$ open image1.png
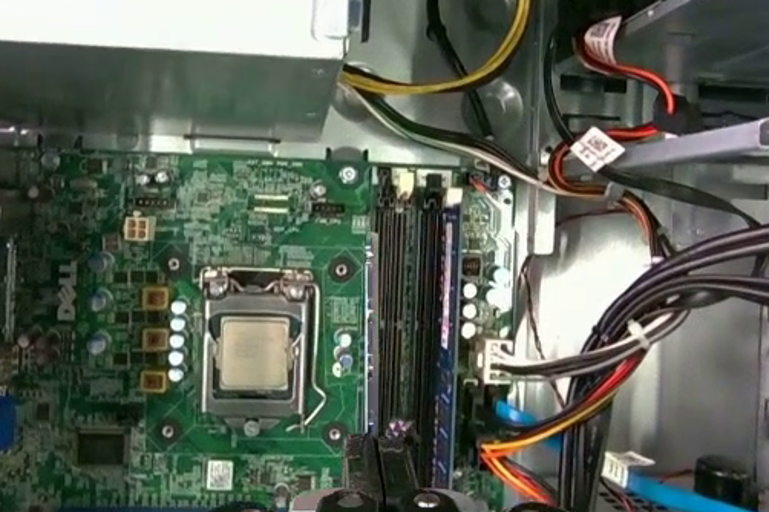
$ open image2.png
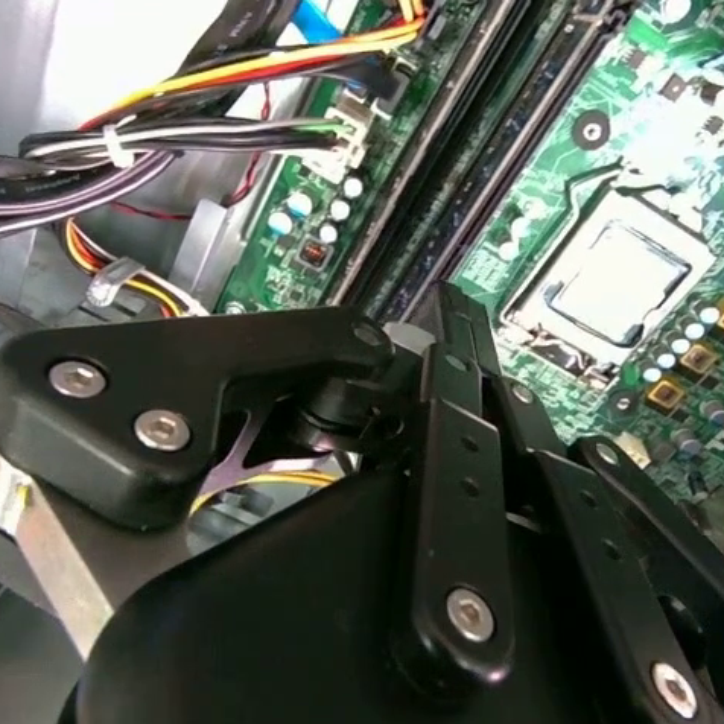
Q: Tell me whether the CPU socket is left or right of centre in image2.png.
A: Right.
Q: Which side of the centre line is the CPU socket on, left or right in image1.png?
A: Left.
